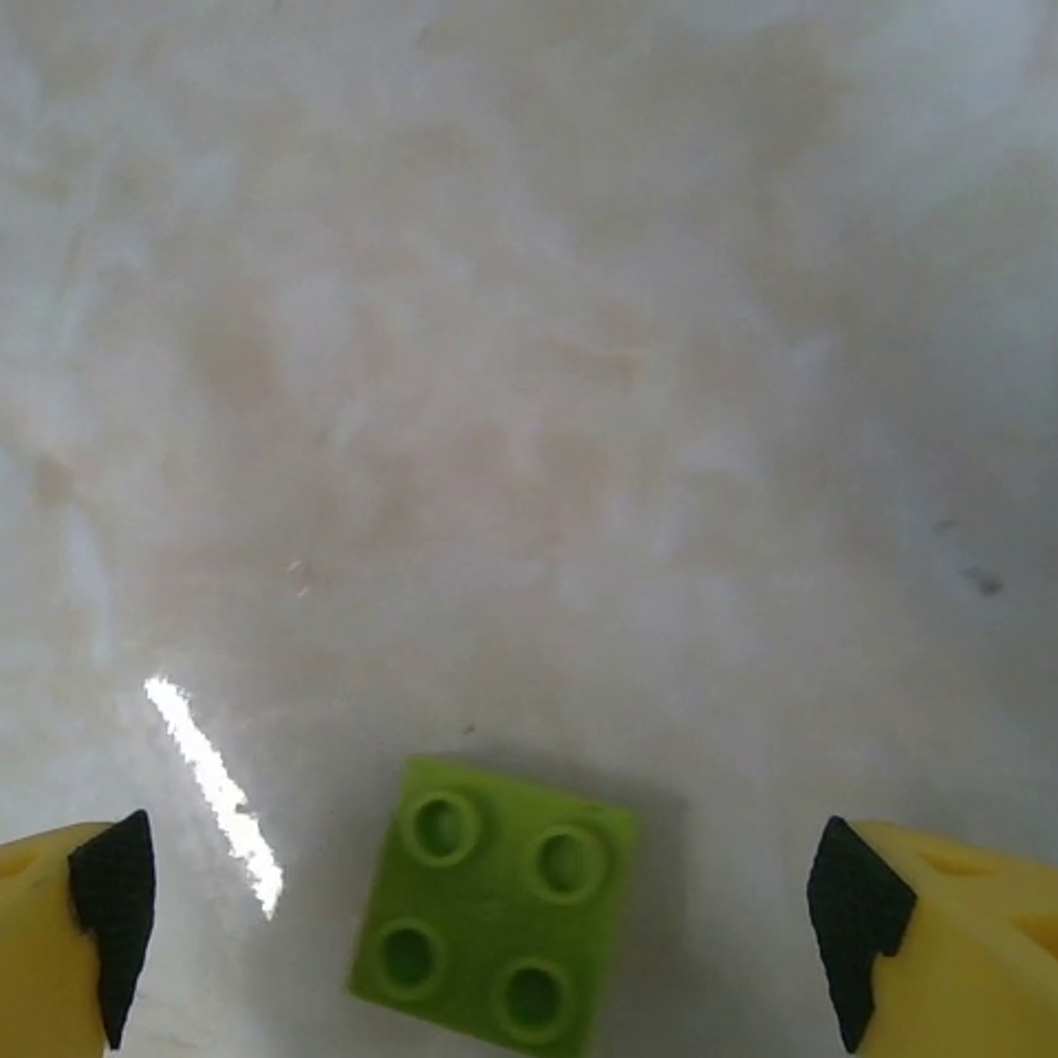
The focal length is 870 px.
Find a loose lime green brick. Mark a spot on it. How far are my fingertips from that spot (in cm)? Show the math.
Where the fingertips would meet: pixel (480, 866), depth: about 9.3 cm
Loose lime green brick: pixel (497, 926), depth: about 11.1 cm
Forward = object depth - fingertip depth = 11.1 - 9.3 = 1.8 cm
Right of the fingertips: about 0.2 cm
Down from the fingertips: about 1.5 cm
Straight-line distance = sqrt(forward^2 + right^2 + down^2) = sqrt(1.8^2 + 0.2^2 + 1.5^2) = 2.4 cm
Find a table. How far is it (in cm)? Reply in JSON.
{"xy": [430, 331], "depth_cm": 15.3}
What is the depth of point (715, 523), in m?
0.137
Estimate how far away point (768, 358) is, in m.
0.143
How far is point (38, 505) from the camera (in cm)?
15.6
